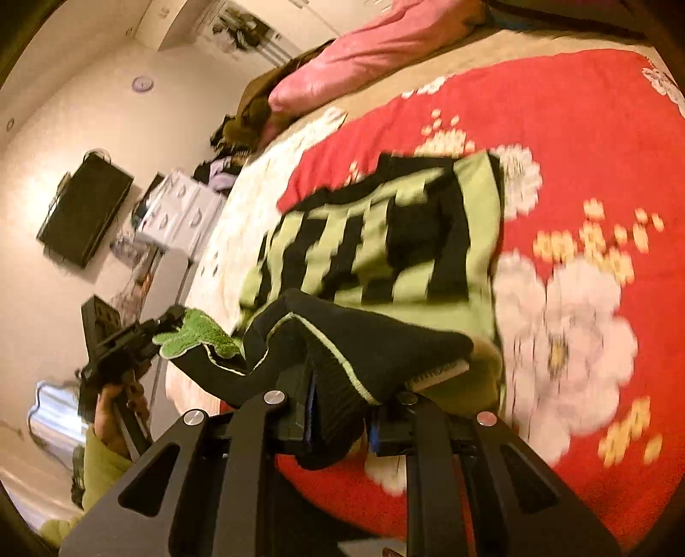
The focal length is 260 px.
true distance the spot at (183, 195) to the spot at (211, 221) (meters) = 0.3
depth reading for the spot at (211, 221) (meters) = 1.7
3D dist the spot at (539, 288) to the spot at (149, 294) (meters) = 1.7
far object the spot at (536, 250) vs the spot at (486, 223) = spot at (486, 223)
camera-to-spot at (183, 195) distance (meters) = 1.5
